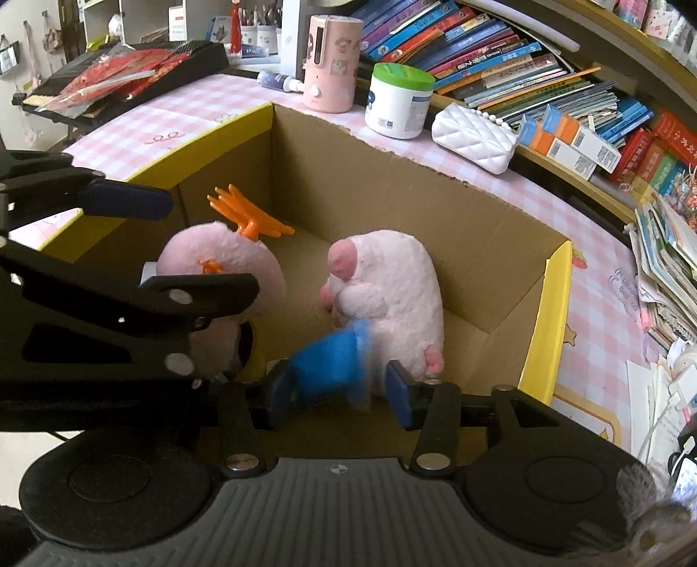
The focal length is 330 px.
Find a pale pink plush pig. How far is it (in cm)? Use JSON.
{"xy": [388, 297], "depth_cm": 18.6}
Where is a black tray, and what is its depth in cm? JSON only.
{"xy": [194, 64], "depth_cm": 53.5}
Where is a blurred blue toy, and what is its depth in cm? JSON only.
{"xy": [331, 364], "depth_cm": 13.0}
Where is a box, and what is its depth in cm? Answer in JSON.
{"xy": [543, 314], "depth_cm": 14.6}
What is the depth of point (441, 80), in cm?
47.8
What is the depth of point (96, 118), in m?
0.439
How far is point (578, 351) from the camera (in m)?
0.254
